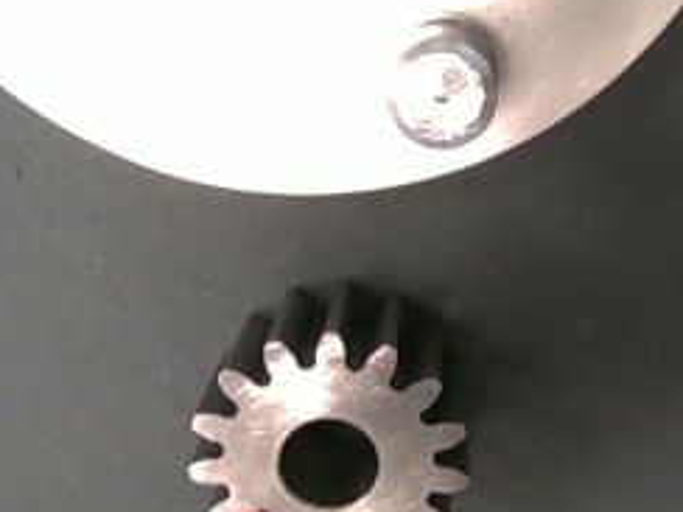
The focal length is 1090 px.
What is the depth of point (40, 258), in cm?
17.3
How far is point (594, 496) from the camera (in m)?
0.19
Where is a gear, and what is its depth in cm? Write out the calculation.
Location: (312, 423)
Opposite edges: (228, 358), (446, 510)
Apparent span = sqrt((446 - 228)^2 + (510 - 358)^2) = 266 px
Actual span ≈ 4.0 cm
Distance from the camera = focal length * actual span / apparent span = 1090 * 4.0 / 266 = 16.4 cm
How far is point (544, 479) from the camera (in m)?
0.19
